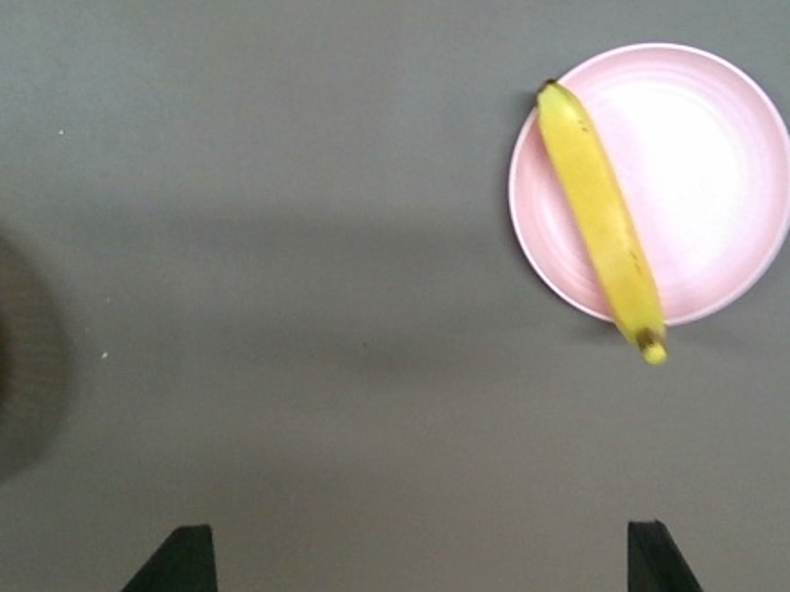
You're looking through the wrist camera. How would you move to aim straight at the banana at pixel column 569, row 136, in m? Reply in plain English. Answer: About 0.08 metres right and 0.12 metres up.
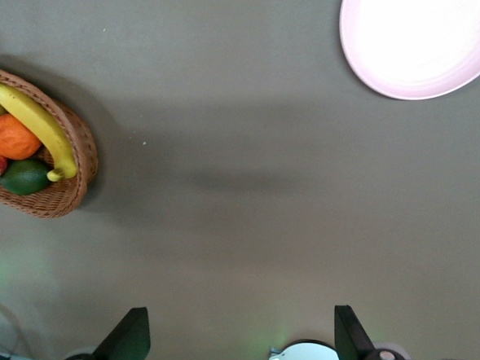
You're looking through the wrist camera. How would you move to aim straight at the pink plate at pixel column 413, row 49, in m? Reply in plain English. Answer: About 0.20 metres right and 0.22 metres up.
